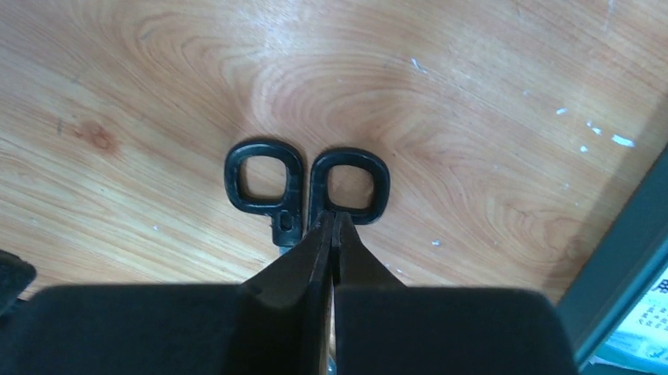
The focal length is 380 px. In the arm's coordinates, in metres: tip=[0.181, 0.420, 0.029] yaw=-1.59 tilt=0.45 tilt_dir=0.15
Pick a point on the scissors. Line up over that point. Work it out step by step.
Scissors: at (283, 209)
Spot straight below the gripper: (338, 210)
Error right in the image ≈ -0.021 m
Error up in the image ≈ 0.003 m
Image right, in the arm's axes = (cos(yaw), sin(yaw)) = (cos(-1.59), sin(-1.59)) = (-0.019, -1.000)
Image up, in the arm's axes = (-sin(yaw), cos(yaw)) = (1.000, -0.019)
Move = error right × image right + error up × image up = -0.021 × (-0.019, -1.000) + 0.003 × (1.000, -0.019) = (0.003, 0.021) m
Target = tip + move = (0.181, 0.420) + (0.003, 0.021) = (0.184, 0.441) m
Distance to move = √(0.003² + 0.021²) = 0.021 m
Lined up before moving (within 0.02 m)? 0.021 ≥ 0.02, so no
